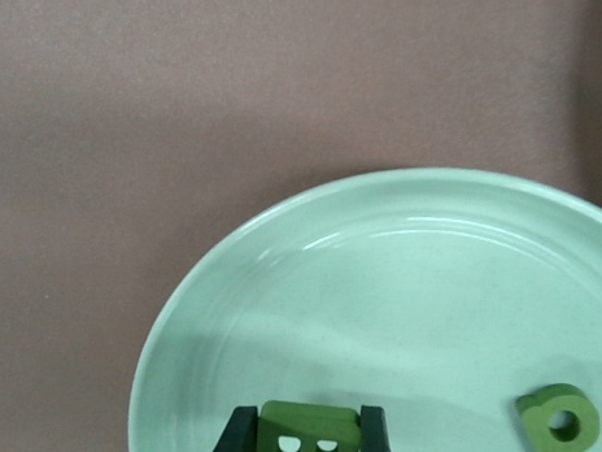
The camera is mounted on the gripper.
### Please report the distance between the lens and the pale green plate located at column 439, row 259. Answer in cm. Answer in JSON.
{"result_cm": 16.3}

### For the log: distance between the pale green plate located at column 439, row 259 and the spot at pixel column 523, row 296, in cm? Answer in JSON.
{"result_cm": 3.1}

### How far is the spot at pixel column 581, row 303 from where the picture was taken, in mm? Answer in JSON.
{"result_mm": 155}

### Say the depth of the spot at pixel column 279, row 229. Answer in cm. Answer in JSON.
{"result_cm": 15.5}

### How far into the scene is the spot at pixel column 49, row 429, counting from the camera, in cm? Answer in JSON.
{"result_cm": 20.9}

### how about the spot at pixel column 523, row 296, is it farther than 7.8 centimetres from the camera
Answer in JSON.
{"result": true}

